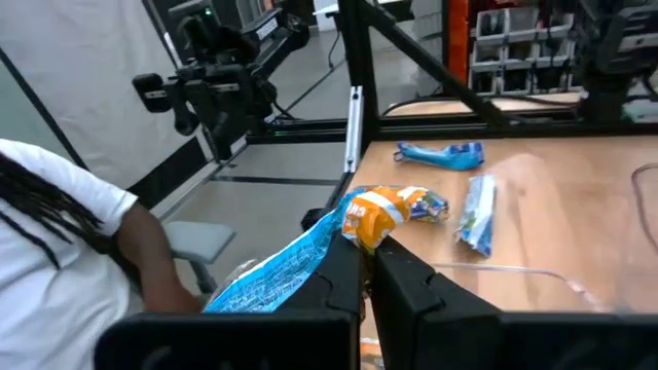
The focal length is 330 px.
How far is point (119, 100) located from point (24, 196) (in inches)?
63.77

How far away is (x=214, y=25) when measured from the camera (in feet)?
1.757

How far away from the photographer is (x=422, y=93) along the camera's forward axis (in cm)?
256.1

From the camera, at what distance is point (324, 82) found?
3.686 m

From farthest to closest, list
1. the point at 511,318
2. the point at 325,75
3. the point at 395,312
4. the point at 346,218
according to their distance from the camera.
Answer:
the point at 325,75
the point at 346,218
the point at 395,312
the point at 511,318

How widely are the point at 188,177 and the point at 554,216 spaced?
8.166ft

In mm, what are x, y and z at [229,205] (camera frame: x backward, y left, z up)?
(-2214, 665, -124)

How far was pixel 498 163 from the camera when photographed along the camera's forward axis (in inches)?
18.93

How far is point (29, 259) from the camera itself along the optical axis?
0.552 meters

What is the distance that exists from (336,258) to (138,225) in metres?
0.767

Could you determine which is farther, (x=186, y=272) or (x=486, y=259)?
(x=186, y=272)

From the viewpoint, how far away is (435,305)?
61 millimetres

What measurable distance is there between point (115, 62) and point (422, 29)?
1.940 metres

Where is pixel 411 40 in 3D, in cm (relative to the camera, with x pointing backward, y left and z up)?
(-50.5, -12.3, 22.0)

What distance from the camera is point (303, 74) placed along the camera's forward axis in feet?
12.554

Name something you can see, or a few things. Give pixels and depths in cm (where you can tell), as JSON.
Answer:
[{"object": "white sleeve", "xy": [111, 201], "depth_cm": 71.2}, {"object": "blue length", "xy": [268, 276]}]

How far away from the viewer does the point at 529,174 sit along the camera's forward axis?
0.449 meters

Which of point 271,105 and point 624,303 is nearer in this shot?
point 624,303
